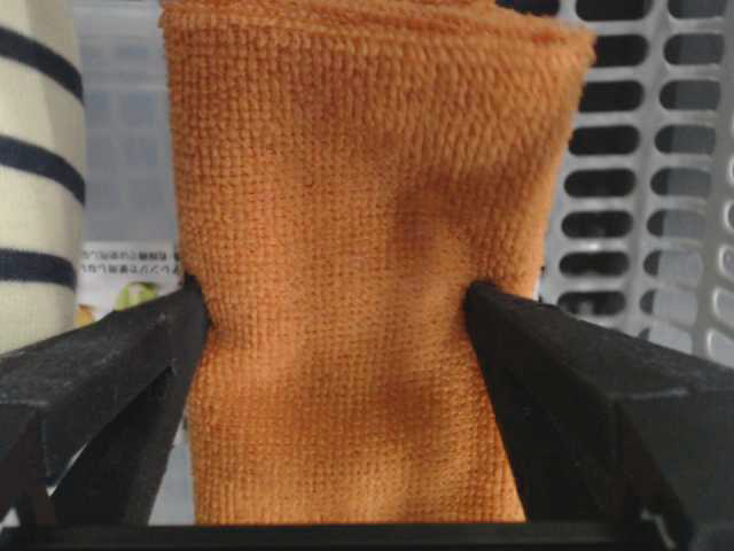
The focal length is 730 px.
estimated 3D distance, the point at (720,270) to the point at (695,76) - 2.4 inches
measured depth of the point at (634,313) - 9.7 inches
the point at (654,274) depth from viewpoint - 9.6 inches
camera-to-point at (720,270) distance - 8.9 inches
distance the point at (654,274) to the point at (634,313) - 0.6 inches
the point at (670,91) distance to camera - 9.1 inches
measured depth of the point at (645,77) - 8.9 inches
